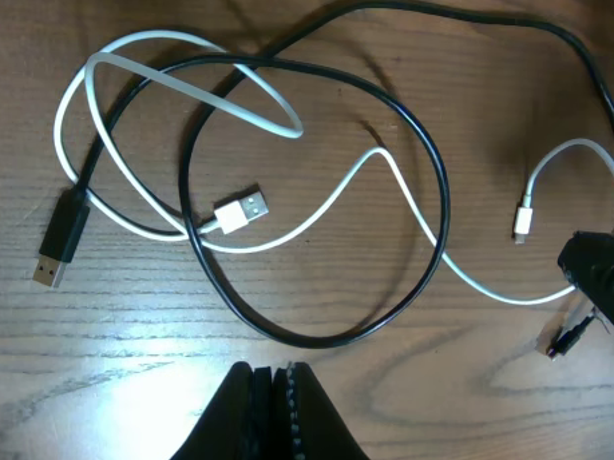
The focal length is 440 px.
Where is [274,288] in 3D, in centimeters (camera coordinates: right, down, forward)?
(-1.8, 3.2, 24.2)

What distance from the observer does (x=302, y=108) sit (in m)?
0.227

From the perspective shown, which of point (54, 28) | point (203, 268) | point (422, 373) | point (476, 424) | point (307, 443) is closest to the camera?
point (307, 443)

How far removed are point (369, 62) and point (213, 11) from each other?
0.086m

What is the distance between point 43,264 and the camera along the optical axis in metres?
0.194

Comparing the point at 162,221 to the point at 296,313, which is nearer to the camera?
the point at 162,221

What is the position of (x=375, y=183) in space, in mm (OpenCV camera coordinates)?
(38, -26, 252)

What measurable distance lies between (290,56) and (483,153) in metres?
0.136

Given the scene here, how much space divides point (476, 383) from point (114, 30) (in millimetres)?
313

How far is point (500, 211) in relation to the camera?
0.954ft

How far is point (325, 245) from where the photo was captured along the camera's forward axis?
24.8 cm

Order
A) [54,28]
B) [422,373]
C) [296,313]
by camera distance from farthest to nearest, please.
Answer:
1. [422,373]
2. [296,313]
3. [54,28]

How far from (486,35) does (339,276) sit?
163 millimetres

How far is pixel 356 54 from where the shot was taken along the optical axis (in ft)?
0.762

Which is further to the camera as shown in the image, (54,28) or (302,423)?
(54,28)

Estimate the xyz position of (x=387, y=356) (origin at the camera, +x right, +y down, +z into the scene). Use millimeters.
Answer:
(50, 81, 281)

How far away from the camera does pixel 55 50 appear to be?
0.589 ft

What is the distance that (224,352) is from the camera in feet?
0.781

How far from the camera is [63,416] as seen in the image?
0.212 metres

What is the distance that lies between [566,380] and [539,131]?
0.649 ft

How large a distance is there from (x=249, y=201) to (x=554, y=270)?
0.760ft

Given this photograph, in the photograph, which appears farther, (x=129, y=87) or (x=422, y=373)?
(x=422, y=373)

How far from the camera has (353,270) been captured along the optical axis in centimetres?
25.9
